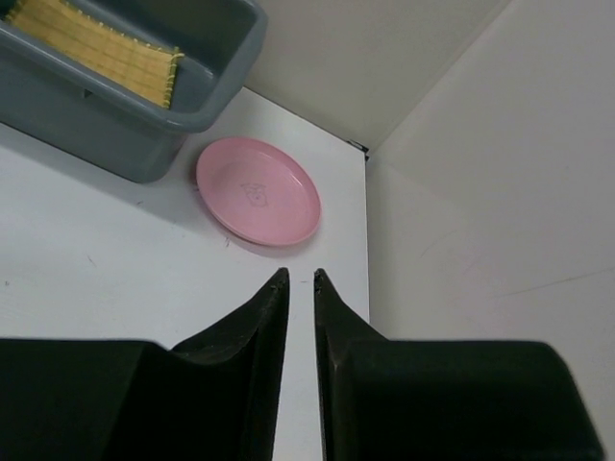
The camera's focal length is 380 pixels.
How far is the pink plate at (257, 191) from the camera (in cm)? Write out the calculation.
Real size ~ 20.1 cm
Edges: (201, 156), (316, 228)
Size in pixels = sqrt((316 - 201)**2 + (228 - 156)**2) = 136 px
Depth = focal length * real size / size in pixels = 380 * 20.1 / 136 = 56.2 cm
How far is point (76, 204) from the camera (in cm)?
42.1
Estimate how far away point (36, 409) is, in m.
0.030
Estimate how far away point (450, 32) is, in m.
0.632
